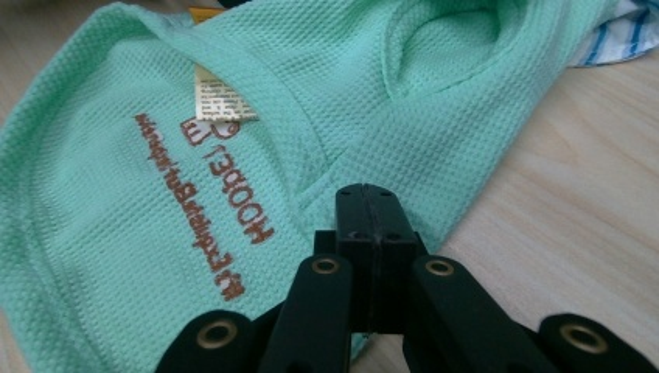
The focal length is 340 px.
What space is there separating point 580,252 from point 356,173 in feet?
0.249

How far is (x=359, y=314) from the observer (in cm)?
7.5

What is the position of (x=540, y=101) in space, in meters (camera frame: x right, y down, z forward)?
(0.082, -0.033, 0.130)

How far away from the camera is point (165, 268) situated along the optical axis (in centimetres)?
9.4

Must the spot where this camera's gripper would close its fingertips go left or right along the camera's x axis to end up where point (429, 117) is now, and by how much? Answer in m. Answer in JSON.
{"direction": "right", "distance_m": 0.021}

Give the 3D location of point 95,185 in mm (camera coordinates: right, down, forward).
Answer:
(-78, 0, 113)

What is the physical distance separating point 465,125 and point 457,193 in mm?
21

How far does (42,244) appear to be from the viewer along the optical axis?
100mm

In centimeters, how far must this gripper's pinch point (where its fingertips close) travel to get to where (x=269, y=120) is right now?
4.0

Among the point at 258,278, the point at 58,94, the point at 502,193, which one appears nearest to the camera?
the point at 258,278

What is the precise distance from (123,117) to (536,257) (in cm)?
15.9

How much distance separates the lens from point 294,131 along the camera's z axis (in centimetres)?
10.9

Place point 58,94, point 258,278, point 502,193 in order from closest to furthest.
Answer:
point 258,278, point 502,193, point 58,94

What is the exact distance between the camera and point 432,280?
65 millimetres

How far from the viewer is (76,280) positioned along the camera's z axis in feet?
0.308

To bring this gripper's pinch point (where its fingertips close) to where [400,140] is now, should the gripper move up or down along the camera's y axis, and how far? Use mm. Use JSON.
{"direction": "up", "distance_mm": 20}

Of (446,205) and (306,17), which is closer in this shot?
(446,205)

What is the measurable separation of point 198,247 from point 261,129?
0.153ft

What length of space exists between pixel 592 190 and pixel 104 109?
186 mm

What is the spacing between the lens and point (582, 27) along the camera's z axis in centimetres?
11.6

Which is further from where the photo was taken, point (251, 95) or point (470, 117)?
point (251, 95)

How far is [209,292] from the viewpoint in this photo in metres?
0.090

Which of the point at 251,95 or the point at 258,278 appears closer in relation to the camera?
the point at 258,278

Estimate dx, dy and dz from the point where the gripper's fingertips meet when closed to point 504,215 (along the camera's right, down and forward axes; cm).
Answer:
(5.1, 0.3, 0.2)

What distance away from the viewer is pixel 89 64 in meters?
0.151

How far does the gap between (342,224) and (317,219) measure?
0.018 metres

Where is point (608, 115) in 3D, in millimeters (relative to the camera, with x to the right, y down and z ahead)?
(105, -26, 125)
